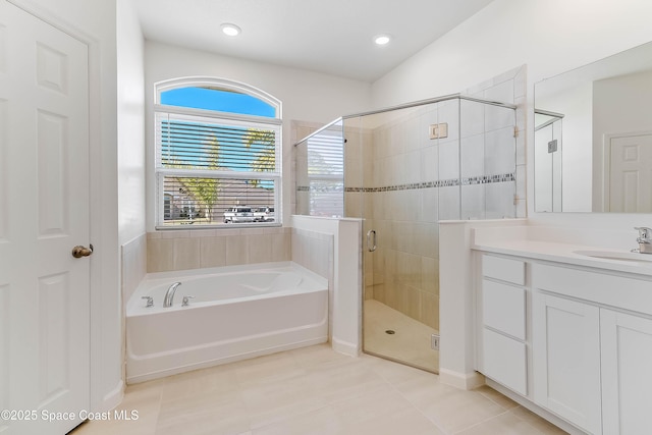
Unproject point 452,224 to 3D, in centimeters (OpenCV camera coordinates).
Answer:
(83, 5, 185)

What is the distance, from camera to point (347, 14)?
7.75 ft

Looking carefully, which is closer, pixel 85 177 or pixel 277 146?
pixel 85 177

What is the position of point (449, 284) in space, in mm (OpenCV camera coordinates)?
(814, 442, 1870)

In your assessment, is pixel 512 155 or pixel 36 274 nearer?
pixel 36 274

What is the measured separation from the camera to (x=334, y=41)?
2746 mm

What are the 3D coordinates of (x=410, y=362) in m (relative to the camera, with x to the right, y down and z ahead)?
(0.62, 1.07, 2.11)

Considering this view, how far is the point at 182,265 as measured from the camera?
2.88 metres

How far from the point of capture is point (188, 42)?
108 inches

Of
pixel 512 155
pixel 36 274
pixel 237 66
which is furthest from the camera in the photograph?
pixel 237 66

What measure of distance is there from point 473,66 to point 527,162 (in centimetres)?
98

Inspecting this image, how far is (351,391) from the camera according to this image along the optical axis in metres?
1.78

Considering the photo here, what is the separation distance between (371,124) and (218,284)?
217 cm

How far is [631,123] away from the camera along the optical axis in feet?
5.03

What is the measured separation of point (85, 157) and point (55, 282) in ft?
2.13

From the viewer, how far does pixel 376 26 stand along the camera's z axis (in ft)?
8.31

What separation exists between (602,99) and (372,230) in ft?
5.51

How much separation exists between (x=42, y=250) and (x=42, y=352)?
487 millimetres

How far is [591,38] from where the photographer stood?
5.54 ft

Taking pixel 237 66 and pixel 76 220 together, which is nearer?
pixel 76 220

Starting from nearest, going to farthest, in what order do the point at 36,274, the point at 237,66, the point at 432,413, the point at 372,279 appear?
the point at 36,274
the point at 432,413
the point at 372,279
the point at 237,66

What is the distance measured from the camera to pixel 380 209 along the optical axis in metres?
2.71

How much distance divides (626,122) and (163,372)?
10.5 feet
